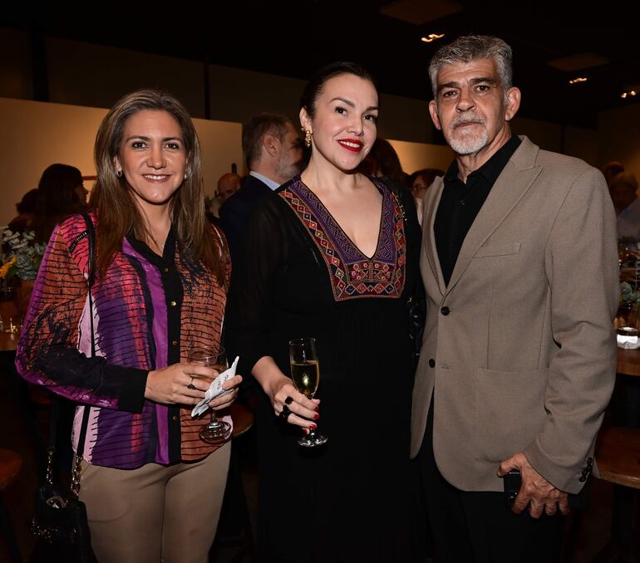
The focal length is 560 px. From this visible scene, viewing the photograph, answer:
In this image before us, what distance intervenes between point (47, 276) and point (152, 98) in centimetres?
64

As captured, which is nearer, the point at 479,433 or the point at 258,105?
the point at 479,433

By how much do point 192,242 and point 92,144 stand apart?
17.8ft

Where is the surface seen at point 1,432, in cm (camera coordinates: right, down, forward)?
(-279, 132, 493)

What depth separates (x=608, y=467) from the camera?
227 centimetres

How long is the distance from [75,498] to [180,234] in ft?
2.85

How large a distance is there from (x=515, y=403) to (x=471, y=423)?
150mm

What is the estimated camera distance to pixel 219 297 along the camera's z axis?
1.90 meters

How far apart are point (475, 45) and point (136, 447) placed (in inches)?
64.2

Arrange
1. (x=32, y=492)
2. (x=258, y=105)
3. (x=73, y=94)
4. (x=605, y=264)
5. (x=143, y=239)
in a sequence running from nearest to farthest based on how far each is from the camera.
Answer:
1. (x=605, y=264)
2. (x=143, y=239)
3. (x=32, y=492)
4. (x=73, y=94)
5. (x=258, y=105)

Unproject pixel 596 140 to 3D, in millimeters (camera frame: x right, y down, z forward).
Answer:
(7832, -3993, 15961)

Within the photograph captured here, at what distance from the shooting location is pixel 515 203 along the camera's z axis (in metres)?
1.64

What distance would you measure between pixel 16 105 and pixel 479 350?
248 inches

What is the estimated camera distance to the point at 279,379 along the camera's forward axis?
5.84ft

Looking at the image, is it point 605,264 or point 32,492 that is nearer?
point 605,264

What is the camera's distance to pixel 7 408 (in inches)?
220

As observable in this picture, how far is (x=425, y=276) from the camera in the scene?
75.2 inches

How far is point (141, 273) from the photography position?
1714 mm

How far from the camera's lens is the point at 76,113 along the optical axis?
6574 millimetres

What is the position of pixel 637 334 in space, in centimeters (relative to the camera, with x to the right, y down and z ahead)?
(156, 26, 278)

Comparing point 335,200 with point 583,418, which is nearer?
point 583,418

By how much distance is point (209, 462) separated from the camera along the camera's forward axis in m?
1.84

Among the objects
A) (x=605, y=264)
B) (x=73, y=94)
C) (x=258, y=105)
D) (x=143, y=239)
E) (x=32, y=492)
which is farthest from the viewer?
(x=258, y=105)
